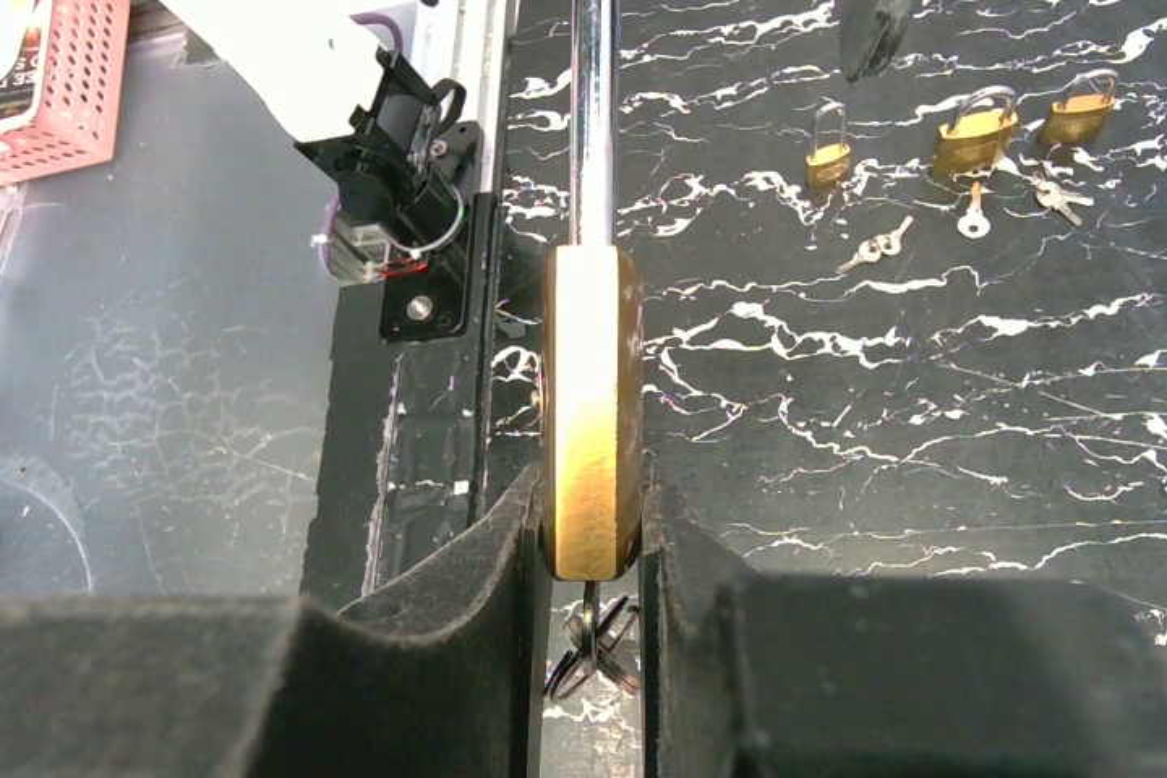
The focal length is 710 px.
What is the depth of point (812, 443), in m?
0.439
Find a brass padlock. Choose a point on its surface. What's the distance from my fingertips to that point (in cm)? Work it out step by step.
Where the fingertips would meet: at (599, 479), depth ≈ 14.9 cm
Brass padlock: at (971, 145), depth ≈ 45.5 cm
Forward = object depth − fingertip depth = 45.5 − 14.9 = 30.6 cm
Right of the fingertips ≈ 22.6 cm
Down from the fingertips ≈ -18.1 cm
Straight-line distance = √(forward² + right² + down²) = √(30.6² + 22.6² + (-18.1)²) = 42.1 cm
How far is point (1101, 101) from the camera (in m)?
0.444
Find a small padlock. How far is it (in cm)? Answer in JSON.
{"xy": [829, 161], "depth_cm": 47.8}
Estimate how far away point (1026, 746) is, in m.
0.030
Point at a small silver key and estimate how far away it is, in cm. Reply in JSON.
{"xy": [1052, 198], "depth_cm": 46.0}
